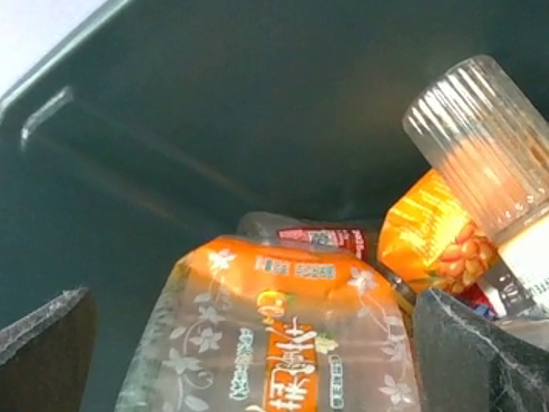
Q: How far into the scene is the surface at (139, 31), counting from the camera? (in millimeters) Roughly is fine.
A: 258 millimeters
Q: Find out if the surface at (70, 42) is farther than 100 millimeters from the camera
Write 1 for yes and 0 for no.
A: 1
Q: Can you measure the surface at (70, 42) to the surface at (210, 28)? (in millimeters) Roughly is fine.
A: 61 millimeters
Q: Depth of the surface at (335, 224) minus depth of the surface at (227, 94)? (in millimeters) Roughly is fine.
A: 74 millimeters
Q: Need depth of the surface at (210, 28) from the camera. (in millimeters) Roughly is fine.
A: 261 millimeters
